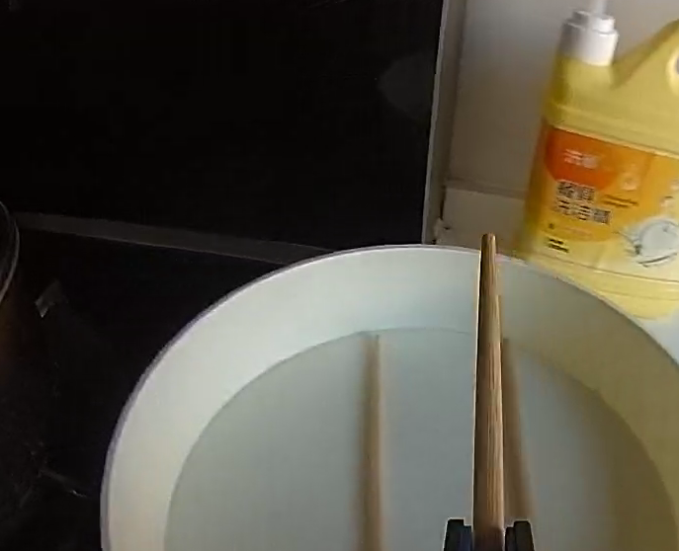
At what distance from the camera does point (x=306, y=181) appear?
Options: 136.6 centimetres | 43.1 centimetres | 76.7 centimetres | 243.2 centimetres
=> 43.1 centimetres
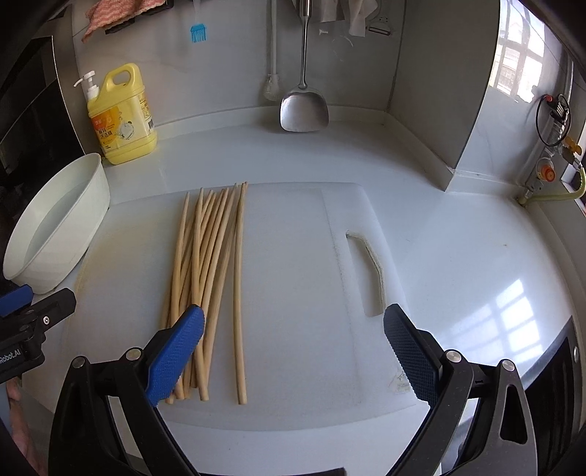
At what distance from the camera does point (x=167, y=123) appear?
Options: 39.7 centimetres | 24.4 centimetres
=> 39.7 centimetres
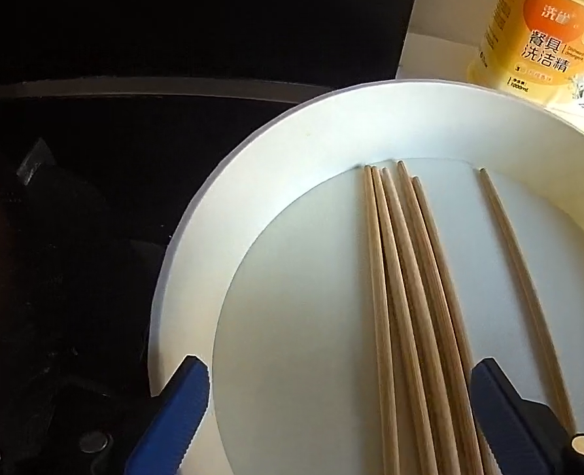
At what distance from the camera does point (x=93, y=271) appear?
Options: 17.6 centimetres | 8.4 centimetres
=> 17.6 centimetres
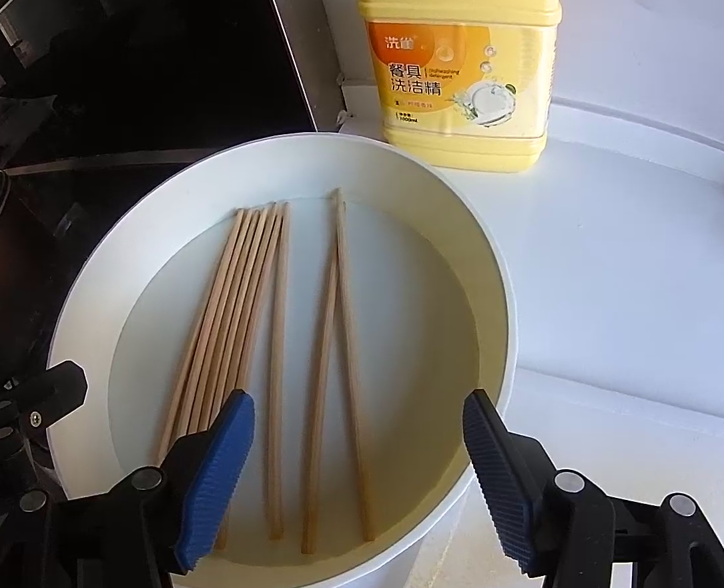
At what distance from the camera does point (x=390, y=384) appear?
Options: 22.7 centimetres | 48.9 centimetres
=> 22.7 centimetres
